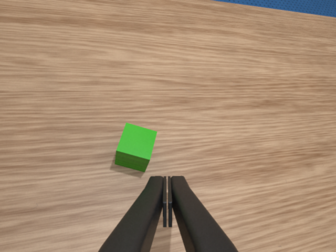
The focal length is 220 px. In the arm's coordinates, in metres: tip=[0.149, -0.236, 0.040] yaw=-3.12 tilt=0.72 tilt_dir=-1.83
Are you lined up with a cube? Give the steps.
Cube: pixel (135, 147)
Where the gripper would land, going straight down: (161, 192)
Error right in the picture ≈ -0.024 m
Error up in the picture ≈ 0.024 m
Picture right, in the arm's axes = (cos(yaw), sin(yaw)) = (cos(-3.12), sin(-3.12)) = (-1.000, -0.022)
Picture up, in the arm's axes = (-sin(yaw), cos(yaw)) = (0.022, -1.000)
Move = error right * picture right + error up * picture up = -0.024 * (-1.000, -0.022) + 0.024 * (0.022, -1.000) = (0.025, -0.023) m
Target = tip + move = (0.149, -0.236) + (0.025, -0.023) = (0.174, -0.259) m
Length of the move = sqrt(0.025^2 + (-0.023)^2) = 0.034 m
Lined up (within 0.02 m)? 0.034 >= 0.02, so no
